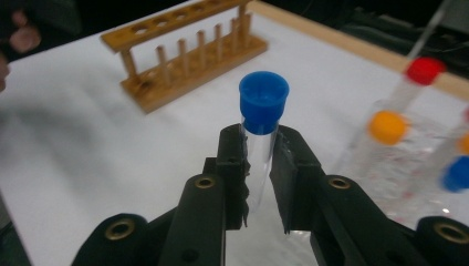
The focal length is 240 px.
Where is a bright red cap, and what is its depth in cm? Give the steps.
Location: (425, 68)
Edge pixels: (413, 80), (435, 59)
Apparent size = √((435 − 413)² + (80 − 59)²) = 30 px
Actual size ≈ 2.3 cm
Distance from the camera = focal length × actual size / apparent size = 240 × 2.3 / 30 = 18.4 cm
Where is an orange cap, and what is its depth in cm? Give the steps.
Location: (388, 124)
Edge pixels: (380, 142), (395, 112)
Apparent size = √((395 − 380)² + (142 − 112)²) = 34 px
Actual size ≈ 2.1 cm
Distance from the camera = focal length × actual size / apparent size = 240 × 2.1 / 34 = 14.8 cm
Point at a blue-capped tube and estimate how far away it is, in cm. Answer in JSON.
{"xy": [262, 85], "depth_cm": 7.0}
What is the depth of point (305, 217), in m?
0.079
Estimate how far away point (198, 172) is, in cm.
26.2
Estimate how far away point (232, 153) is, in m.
0.080
